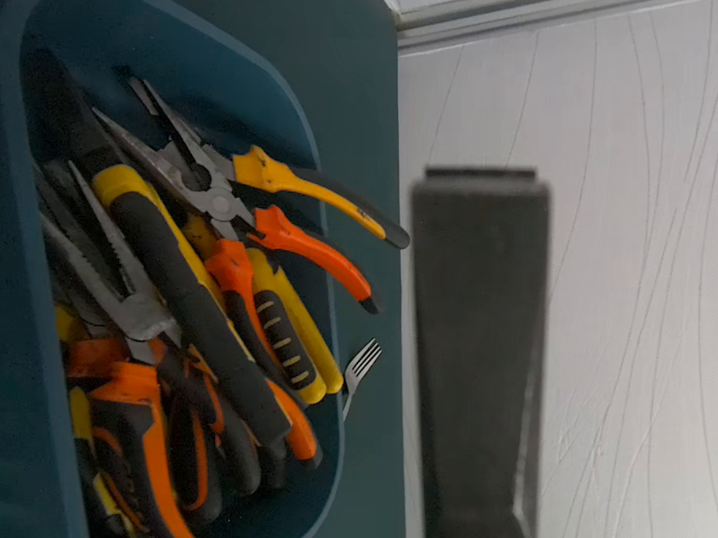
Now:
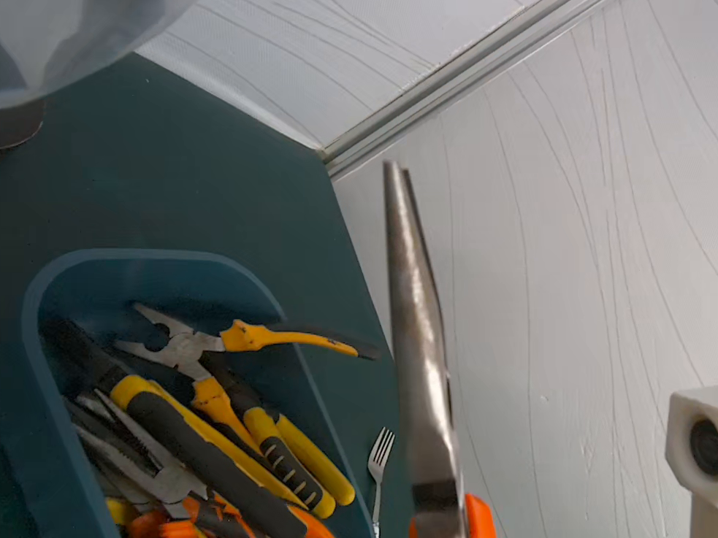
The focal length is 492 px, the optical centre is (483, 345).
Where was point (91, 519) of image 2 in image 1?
[28, 320]
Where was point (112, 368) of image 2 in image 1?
[103, 146]
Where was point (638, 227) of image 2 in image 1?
[702, 238]
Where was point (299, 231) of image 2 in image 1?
[351, 89]
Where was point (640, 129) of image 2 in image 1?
out of view
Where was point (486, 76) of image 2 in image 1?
[603, 8]
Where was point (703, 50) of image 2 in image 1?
out of view
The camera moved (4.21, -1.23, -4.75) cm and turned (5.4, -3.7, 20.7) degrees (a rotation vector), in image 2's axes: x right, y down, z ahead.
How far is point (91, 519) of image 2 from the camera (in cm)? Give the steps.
Match in image 1: (28, 320)
Lens distortion: small, but non-square pixels can throw off triangulation
Depth: about 20.6 cm
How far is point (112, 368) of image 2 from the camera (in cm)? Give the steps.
Match in image 1: (103, 146)
Lens distortion: small, but non-square pixels can throw off triangulation
Depth: about 26.1 cm
